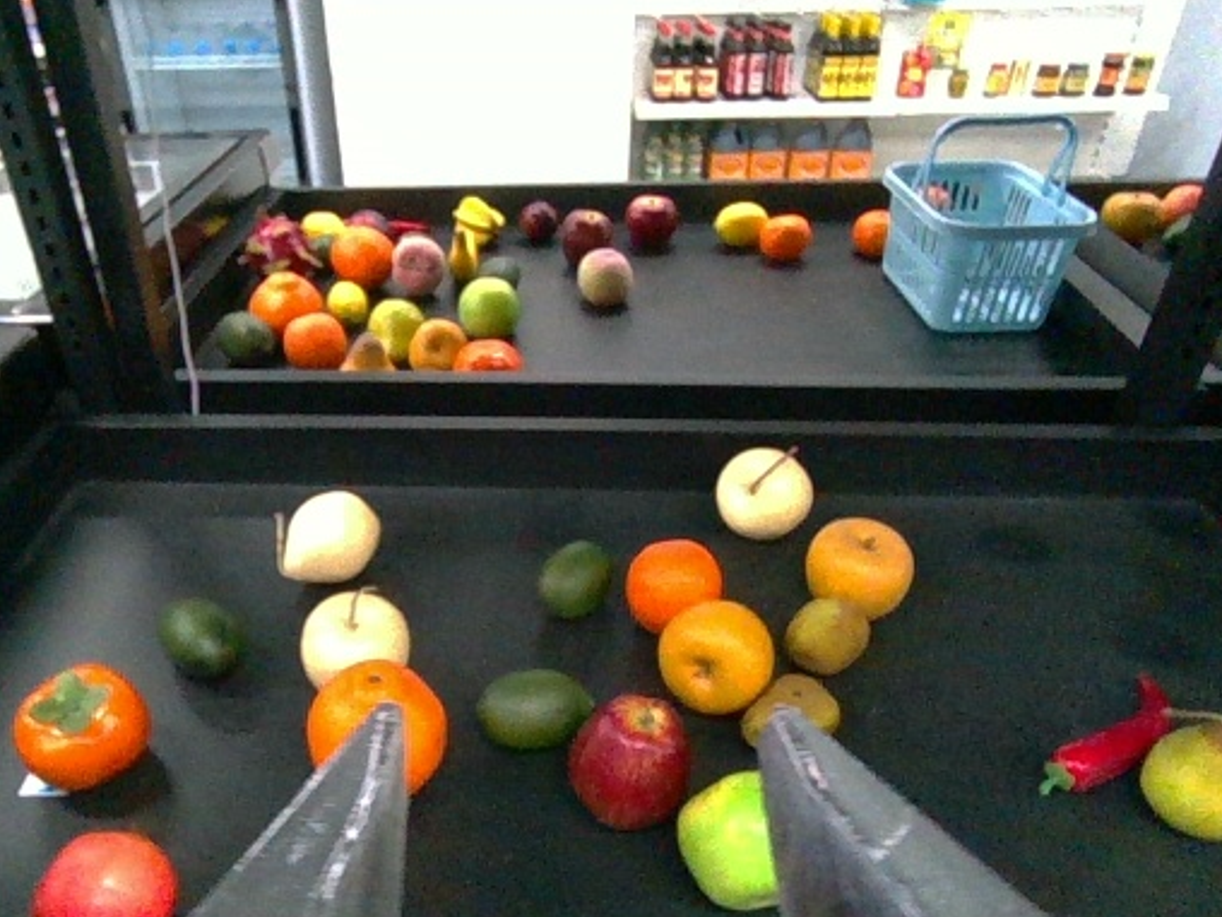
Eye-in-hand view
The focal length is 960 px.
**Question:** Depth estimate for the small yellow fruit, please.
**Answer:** 64.0 in

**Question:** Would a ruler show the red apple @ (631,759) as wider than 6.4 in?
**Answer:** no

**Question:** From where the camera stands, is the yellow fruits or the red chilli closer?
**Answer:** the red chilli

